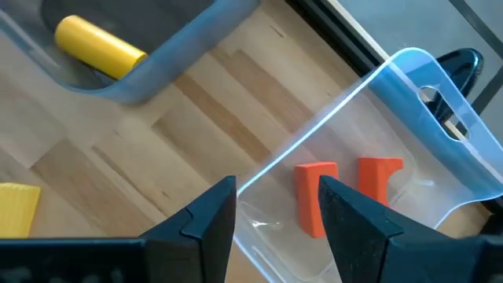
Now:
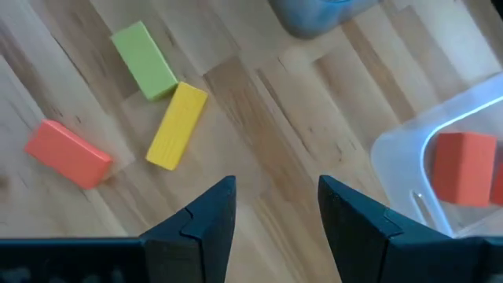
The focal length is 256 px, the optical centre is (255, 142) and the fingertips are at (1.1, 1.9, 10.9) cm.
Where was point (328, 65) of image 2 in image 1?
[170, 124]
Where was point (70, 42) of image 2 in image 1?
out of view
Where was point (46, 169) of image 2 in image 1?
out of view
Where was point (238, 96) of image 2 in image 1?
[77, 179]
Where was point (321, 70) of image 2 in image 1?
[163, 131]
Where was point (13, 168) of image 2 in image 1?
out of view
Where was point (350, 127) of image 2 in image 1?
[207, 180]
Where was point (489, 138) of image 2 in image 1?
[331, 165]
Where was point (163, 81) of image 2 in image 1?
out of view
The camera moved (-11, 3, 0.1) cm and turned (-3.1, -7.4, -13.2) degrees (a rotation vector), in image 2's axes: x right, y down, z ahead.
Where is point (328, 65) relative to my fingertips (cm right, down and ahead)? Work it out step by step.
Same point in image 1: (170, 124)
Lens distortion: small
Corrected for the turn = (170, 124) rotated by (3.1, 7.4, 13.2) degrees = (212, 96)
Shift in x = 212 - 328 = -116 px
Pixels from centre = 212 - 255 = -43 px
Depth = (focal length * move right - pixels from centre * move ahead) / shift = (256 * (-11) - (-43) * 0.1) / (-116) = (-2816 - (-4.3)) / (-116) = -2811.7 / (-116) = 24.2 cm
Right of the camera = (x - centre x) * depth / focal length = (328 - 255) * 24.2 / 256 = 6.9 cm
Down from the camera = (y - centre y) * depth / focal length = (65 - 142) * 24.2 / 256 = -7.3 cm
From the fingertips = (right, down, depth) - fingertips = (6.9, -7.3, 24.2) - (1.1, 1.9, 10.9) = (5.8, -9.2, 13.3) cm
Is that point where the fingertips would close? no
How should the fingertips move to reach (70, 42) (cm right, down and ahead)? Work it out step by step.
Same point in image 1: out of view, so can't triangulate
Depth: about 22.4 cm
Right of the camera: about -16.5 cm
Down from the camera: about -8.8 cm
From the fingertips = (right, down, depth) - fingertips = (-16.5, -8.8, 22.4) - (1.1, 1.9, 10.9) = (-17.6, -10.7, 11.5) cm
Is that point where the fingertips would close? no
